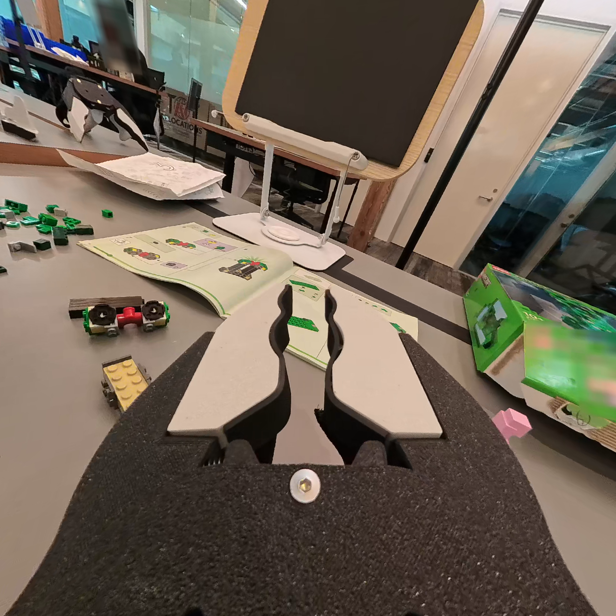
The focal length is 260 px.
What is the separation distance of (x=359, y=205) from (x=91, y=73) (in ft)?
9.907

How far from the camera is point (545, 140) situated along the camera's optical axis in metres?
2.753

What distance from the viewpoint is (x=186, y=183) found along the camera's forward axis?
1.510 feet

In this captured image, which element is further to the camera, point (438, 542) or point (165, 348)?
point (165, 348)

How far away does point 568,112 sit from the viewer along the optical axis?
262.5cm

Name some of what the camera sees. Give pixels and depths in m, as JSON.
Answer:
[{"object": "tan-topped chunk", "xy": [123, 380], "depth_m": 0.158}, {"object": "manual", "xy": [186, 256], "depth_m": 0.326}, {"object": "green box", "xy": [493, 320], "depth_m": 0.324}]

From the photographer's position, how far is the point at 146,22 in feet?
13.186

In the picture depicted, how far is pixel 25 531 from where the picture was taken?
10.7 cm

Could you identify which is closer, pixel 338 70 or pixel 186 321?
pixel 186 321

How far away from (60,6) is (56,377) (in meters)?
7.430

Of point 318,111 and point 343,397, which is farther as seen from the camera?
point 318,111

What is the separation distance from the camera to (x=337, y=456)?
0.561 ft

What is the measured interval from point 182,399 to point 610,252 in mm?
3923

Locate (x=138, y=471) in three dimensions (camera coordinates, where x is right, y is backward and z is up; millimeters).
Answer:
(-36, -55, -35)

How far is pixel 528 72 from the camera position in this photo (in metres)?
2.567

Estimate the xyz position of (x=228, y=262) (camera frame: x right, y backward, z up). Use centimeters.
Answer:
(-9.8, -31.8, 5.5)

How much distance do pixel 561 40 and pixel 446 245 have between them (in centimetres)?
201.9

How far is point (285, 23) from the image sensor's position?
1.248 ft
